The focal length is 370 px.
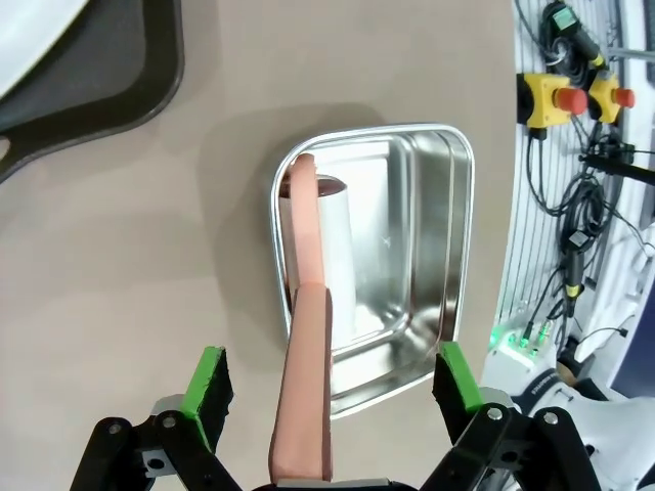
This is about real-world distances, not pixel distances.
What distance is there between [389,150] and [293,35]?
0.101 meters

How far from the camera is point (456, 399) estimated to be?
11.1 cm

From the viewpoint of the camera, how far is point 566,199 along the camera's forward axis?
61.3cm

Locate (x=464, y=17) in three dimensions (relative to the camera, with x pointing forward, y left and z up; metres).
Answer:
(0.235, -0.106, 0.181)

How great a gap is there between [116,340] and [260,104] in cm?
17.6

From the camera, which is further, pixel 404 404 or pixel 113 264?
pixel 404 404

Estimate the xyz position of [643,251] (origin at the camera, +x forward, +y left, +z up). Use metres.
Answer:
(0.818, -0.940, 0.000)

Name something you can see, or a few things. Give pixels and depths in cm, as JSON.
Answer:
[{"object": "upright pink roller handle", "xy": [304, 389], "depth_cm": 12.1}]

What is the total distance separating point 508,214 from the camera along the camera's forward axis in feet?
1.074

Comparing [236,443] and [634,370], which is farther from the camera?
[634,370]

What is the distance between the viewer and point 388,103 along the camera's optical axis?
0.236 m

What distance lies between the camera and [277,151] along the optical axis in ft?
0.713

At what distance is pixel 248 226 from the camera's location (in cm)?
22.7

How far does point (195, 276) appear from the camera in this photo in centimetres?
22.3

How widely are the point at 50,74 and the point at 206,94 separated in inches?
3.66

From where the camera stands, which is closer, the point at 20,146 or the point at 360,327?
the point at 20,146

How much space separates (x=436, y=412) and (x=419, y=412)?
33 mm

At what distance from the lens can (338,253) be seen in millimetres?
199
